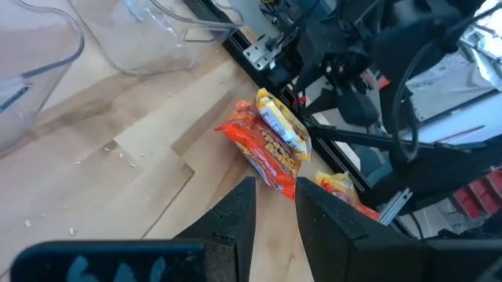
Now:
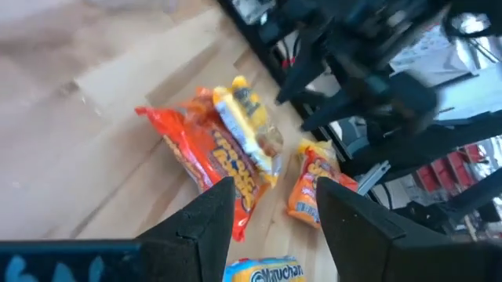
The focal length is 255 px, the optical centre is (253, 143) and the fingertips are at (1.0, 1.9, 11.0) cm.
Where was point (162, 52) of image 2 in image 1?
[185, 105]
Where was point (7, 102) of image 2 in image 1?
[66, 162]
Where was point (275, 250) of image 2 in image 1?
out of view
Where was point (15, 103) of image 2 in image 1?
[71, 162]
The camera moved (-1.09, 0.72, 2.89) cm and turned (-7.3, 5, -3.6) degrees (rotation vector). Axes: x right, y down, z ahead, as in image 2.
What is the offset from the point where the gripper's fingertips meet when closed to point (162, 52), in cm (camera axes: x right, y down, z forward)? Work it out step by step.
Match in image 1: (185, 105)
Lens distortion: small, but there's too little parallax to triangulate reliably
Depth: about 30.0 cm
Right of the camera: about -10.7 cm
Down from the camera: about -10.9 cm
From the fingertips = (right, down, depth) - fingertips = (-10.7, -10.9, 30.0) - (1.0, 1.9, 11.0) = (-11.7, -12.8, 19.0) cm
Would the fingertips close on that exact spot? no
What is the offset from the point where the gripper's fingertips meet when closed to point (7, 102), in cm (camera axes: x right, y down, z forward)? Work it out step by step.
Match in image 1: (66, 162)
Lens distortion: small
With the camera's turn undone = (66, 162) rotated by (7.3, -5, 3.6) degrees = (29, 116)
Parallax in x = 29 - 7 = 22 px
Pixels from centre = 29 - 253 = -224 px
Depth = (focal length * move right - pixels from centre * move ahead) / parallax = (255 * (-1.09) - (-224) * 2.89) / 22 = (-277.95 - (-647.36)) / 22 = 369.41 / 22 = 16.8 cm
Right of the camera: about -16.4 cm
Down from the camera: about -2.8 cm
From the fingertips = (right, down, depth) - fingertips = (-16.4, -2.8, 16.8) - (1.0, 1.9, 11.0) = (-17.4, -4.7, 5.8) cm
Would the fingertips close on that exact spot? no
